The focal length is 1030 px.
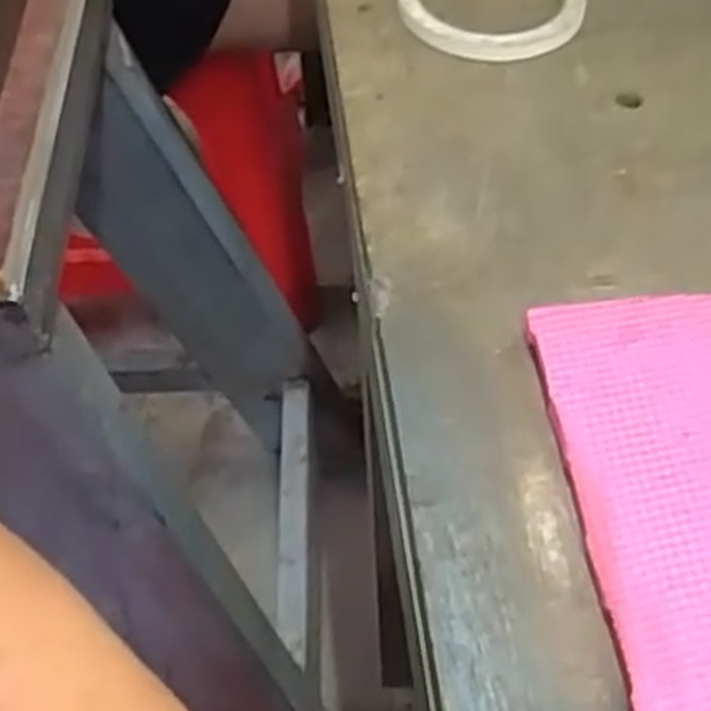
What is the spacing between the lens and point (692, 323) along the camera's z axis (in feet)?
1.303

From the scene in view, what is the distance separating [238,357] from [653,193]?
609mm

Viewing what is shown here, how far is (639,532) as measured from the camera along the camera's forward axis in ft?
1.138

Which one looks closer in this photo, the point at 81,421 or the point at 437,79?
the point at 437,79

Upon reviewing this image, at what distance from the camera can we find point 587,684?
32.5 cm

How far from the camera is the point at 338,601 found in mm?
1119

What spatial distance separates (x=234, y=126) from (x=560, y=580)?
106.0cm

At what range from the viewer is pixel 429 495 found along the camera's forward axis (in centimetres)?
37.1

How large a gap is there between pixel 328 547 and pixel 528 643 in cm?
82.9

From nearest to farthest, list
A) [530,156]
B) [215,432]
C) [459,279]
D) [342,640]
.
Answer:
[459,279] < [530,156] < [342,640] < [215,432]

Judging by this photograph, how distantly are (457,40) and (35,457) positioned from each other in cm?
33.6

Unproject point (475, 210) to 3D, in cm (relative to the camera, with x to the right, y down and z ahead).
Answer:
(5.3, -6.3, 45.0)

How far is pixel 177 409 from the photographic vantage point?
1.231 meters

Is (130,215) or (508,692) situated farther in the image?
(130,215)

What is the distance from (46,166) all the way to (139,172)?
224mm

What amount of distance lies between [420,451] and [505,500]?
0.038 metres

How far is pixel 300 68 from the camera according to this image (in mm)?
1472

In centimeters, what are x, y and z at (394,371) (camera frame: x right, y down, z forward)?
(1.6, 0.7, 41.1)

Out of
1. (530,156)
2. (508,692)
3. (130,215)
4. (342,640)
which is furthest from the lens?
(342,640)

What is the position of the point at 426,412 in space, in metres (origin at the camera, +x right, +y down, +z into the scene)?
(0.028, 0.022, 0.395)

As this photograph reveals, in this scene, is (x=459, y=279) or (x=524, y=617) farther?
(x=459, y=279)

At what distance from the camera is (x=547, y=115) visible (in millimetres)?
488

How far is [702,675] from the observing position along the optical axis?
0.315 meters
